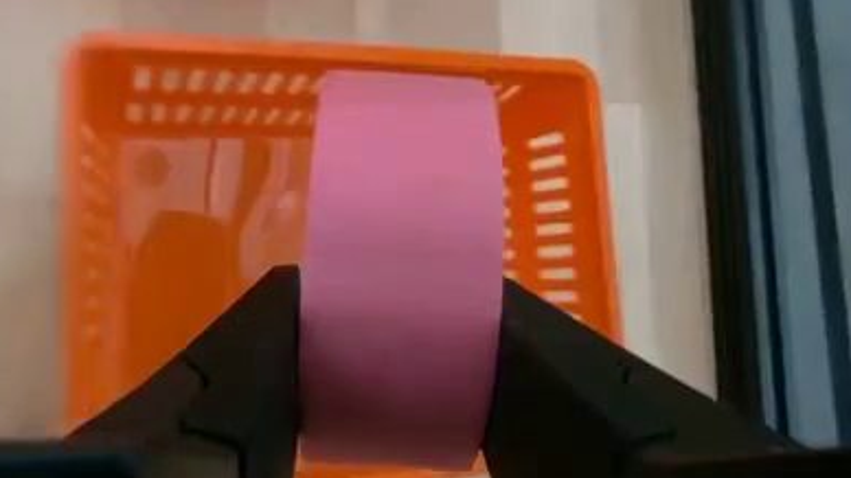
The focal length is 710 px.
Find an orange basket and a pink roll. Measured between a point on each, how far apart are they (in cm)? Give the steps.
Orange basket: at (187, 106), depth ≈ 20.3 cm
Pink roll: at (402, 255), depth ≈ 8.4 cm
Gap across the image ≈ 5.7 cm
Depth gap = 20.3 − 8.4 = 11.9 cm
Total distance = √(gap across the image² + depth gap²) = √(5.7² + 11.9²) = 13.2 cm
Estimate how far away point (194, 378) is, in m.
0.07
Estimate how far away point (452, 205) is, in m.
0.09
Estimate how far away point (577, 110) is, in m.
0.21
